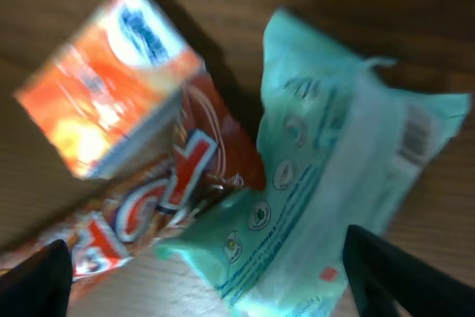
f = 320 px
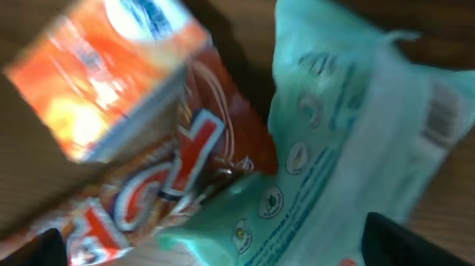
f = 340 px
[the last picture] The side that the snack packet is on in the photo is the left.
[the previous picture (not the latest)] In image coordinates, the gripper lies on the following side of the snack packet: right.
